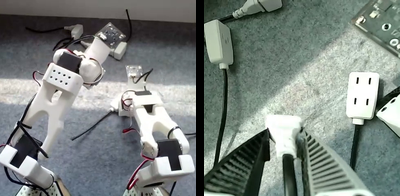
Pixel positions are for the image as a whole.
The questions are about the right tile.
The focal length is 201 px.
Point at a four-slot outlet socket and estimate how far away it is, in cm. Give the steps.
Location: (362, 96)
Endpoints: (359, 119), (364, 71)
Span in pixels = √((364 - 359)² + (119 - 71)²) = 48 px
Physical span ≈ 5.2 cm
Distance = focal length × physical span / span in pixels = 201 × 5.2 / 48 = 21.8 cm
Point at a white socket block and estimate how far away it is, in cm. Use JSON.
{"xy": [220, 42], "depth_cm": 23.2}
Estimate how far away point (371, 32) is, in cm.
13.5
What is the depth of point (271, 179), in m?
0.246
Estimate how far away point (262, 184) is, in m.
0.247
